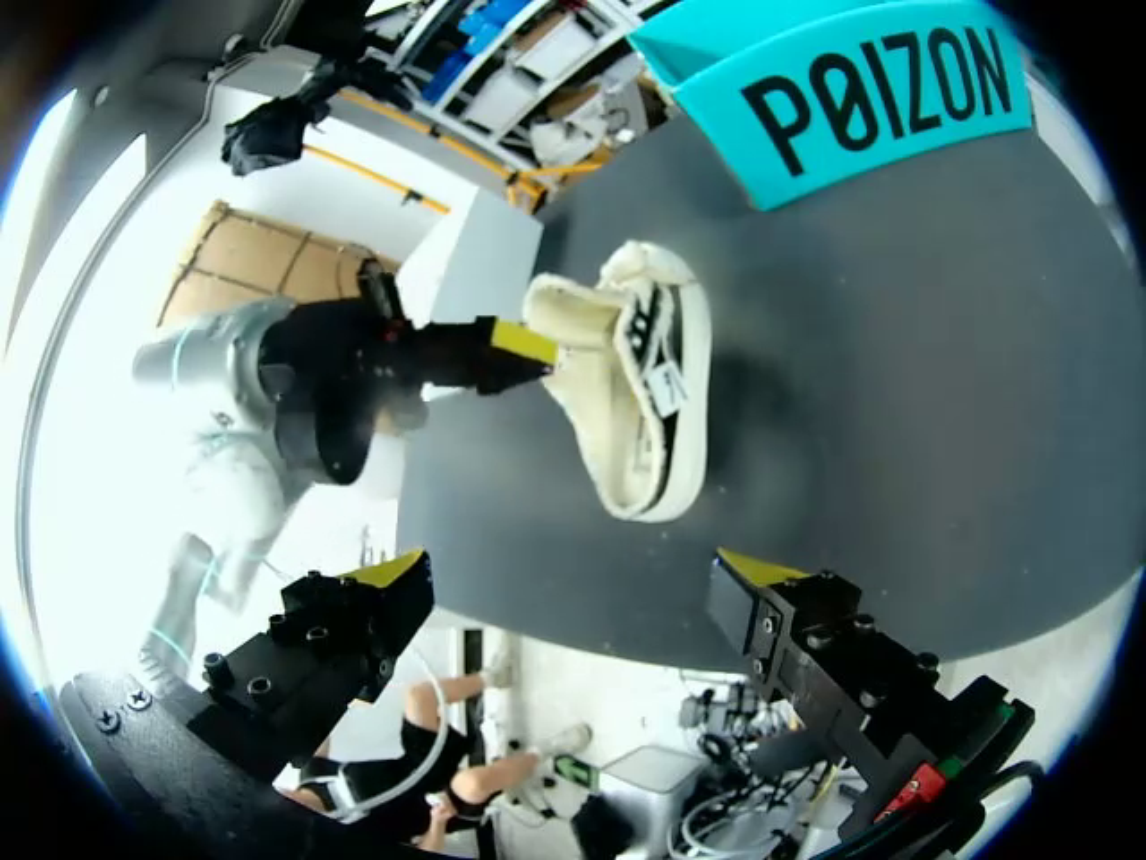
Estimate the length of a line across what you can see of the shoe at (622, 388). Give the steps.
Actual size: about 12.5 cm
Edge pixels: (563, 406), (710, 363)
Size in the image = sqrt((710 - 563)^2 + (406 - 363)^2) = 153 px
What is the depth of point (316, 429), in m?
0.15
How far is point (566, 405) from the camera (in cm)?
29.7
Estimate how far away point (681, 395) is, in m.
0.27
